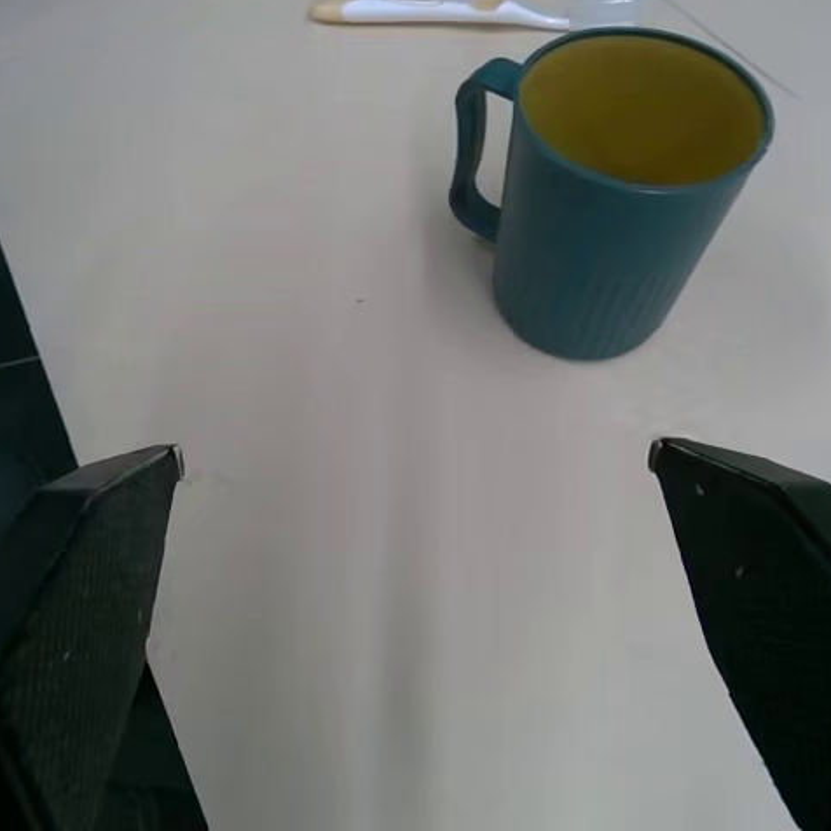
Question: Depth estimate for the mug, please. Give it in centimetres. No need to be exact. Reply in plain English.
Answer: Approximately 20 cm.

Question: Before I do anything, I need to know how wide the mug is. Give it in centimetres. No need to be exact. Reply in plain English.
Answer: Maybe 10 cm.

